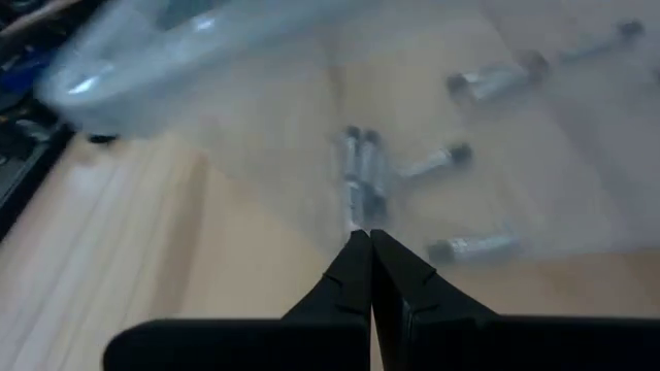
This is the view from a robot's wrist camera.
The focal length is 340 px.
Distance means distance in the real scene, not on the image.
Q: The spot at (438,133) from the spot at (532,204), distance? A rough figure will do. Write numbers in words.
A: seventy-five millimetres
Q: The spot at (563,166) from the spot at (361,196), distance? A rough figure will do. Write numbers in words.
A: one hundred eleven millimetres
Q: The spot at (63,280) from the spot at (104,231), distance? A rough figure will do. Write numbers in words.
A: forty-eight millimetres
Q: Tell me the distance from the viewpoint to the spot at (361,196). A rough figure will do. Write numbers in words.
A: two hundred eleven millimetres
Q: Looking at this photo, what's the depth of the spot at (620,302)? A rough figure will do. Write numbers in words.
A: one hundred thirty-one millimetres
